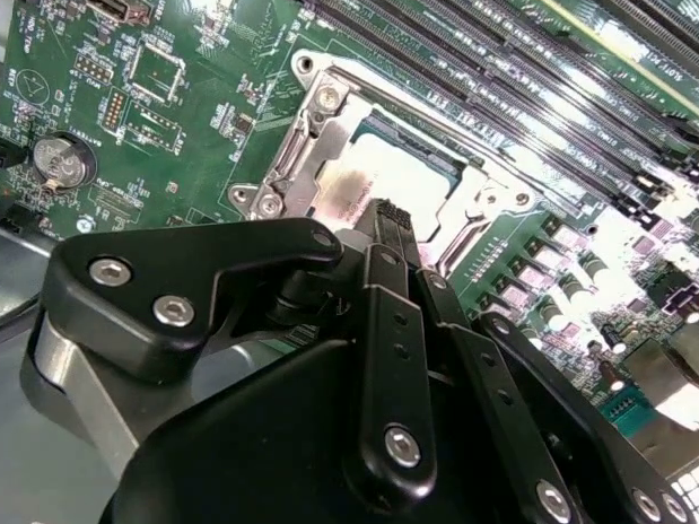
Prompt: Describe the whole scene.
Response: A black multi-fingered robotic gripper reaches over a green circuit board. Its fingertips are near a shiny metal processor held in a silver socket frame. Long dark slots run across the upper right, and small electronic components are spread over the board.

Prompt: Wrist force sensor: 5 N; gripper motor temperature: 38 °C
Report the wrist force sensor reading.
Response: The wrist force sensor reads 5 N.

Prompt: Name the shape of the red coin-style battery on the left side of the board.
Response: The coin-style battery is round, but it is silver rather than red.

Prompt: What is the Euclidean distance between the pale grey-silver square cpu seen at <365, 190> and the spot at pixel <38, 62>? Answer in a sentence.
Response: I'd say 127 mm.

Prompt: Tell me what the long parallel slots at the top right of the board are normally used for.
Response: Holding memory modules.

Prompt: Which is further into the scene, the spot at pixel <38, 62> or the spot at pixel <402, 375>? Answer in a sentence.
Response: That's the spot at pixel <38, 62>.

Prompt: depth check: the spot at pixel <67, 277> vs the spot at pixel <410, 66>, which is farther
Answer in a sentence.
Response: The spot at pixel <410, 66> sits farther back.

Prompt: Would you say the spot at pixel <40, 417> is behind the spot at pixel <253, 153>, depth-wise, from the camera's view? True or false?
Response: false

